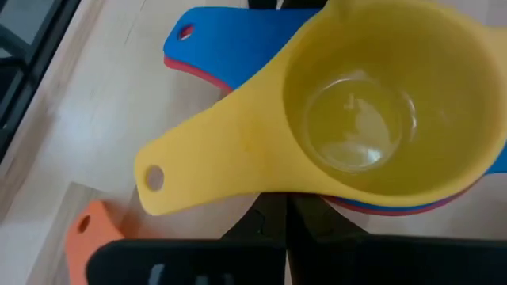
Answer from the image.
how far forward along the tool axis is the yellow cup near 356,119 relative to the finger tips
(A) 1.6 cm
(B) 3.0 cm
(B) 3.0 cm

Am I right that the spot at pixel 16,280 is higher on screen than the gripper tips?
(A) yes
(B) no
(B) no

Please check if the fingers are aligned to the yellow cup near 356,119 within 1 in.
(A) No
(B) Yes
(A) No

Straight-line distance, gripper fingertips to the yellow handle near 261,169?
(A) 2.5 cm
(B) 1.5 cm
(A) 2.5 cm

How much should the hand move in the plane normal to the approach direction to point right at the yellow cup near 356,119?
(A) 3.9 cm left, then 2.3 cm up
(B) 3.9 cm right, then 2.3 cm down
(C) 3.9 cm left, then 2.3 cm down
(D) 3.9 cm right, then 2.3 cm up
(D) 3.9 cm right, then 2.3 cm up

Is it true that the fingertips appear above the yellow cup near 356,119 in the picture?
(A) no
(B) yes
(A) no

